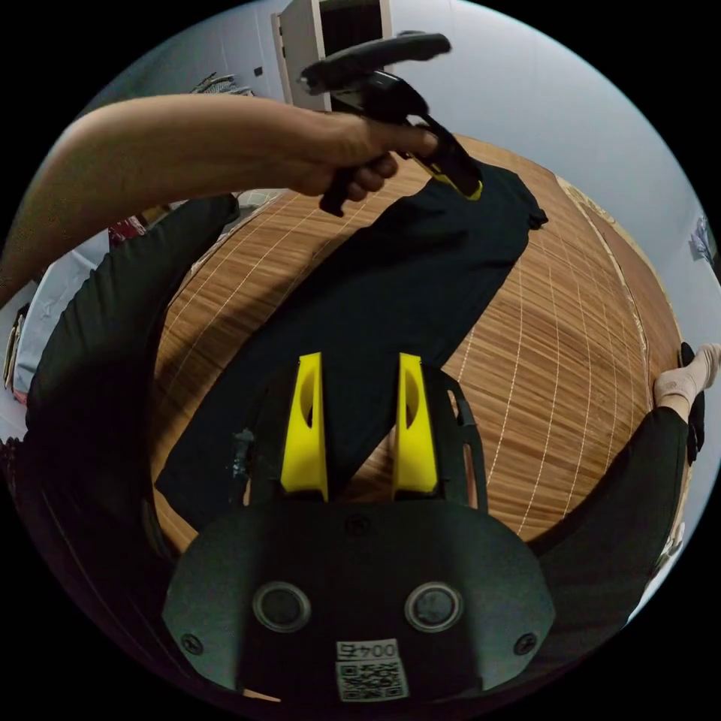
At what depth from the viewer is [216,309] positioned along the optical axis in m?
0.207

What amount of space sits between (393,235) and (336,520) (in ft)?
0.902

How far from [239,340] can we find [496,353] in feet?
0.828

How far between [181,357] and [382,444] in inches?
9.30

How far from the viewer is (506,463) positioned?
0.465ft

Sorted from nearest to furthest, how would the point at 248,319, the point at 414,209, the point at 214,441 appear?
the point at 214,441, the point at 248,319, the point at 414,209

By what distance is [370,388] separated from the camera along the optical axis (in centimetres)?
16.3

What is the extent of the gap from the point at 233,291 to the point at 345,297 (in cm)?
14.3

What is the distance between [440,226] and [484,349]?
0.597ft

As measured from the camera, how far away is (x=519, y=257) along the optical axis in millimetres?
226

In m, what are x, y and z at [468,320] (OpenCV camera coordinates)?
(0.102, -0.045, 0.184)

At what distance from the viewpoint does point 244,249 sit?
0.243 metres

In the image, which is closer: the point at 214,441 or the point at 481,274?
the point at 214,441

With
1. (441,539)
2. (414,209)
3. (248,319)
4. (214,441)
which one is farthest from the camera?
(414,209)

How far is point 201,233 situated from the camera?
292mm

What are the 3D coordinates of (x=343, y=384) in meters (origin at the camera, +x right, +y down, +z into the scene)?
(-0.015, 0.014, 0.164)

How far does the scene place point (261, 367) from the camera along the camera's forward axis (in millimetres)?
173

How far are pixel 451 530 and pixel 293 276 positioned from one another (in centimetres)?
24.9

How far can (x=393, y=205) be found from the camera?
0.249 meters

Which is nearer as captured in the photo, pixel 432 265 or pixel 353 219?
pixel 432 265

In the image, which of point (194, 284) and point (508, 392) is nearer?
point (508, 392)

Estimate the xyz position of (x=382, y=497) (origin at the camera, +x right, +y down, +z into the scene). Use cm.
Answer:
(1.5, 9.7, 13.8)

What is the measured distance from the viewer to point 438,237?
0.224 m
